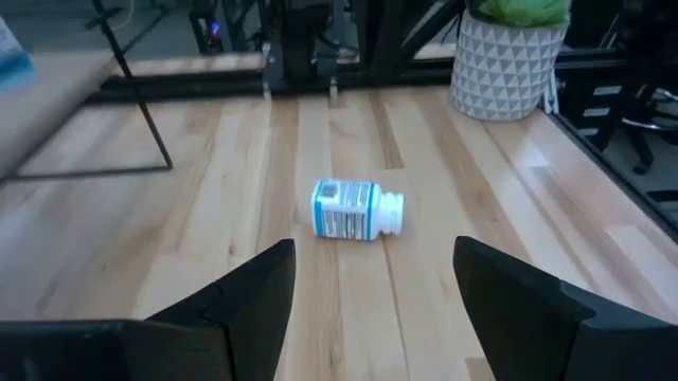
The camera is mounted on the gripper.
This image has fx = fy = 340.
Q1. Is the bottle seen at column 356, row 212 too wide to fit between gripper fingers that open to 3.2 centimetres?
1) Yes
2) No
A1. 1) Yes

Q2. To get the bottle over to the potted plant, would it have to go right or left in the image?
1) right
2) left
A2. 1) right

Q3. To be placed on the bottle, does the potted plant have to go down or up in the frame?
1) down
2) up
A3. 1) down

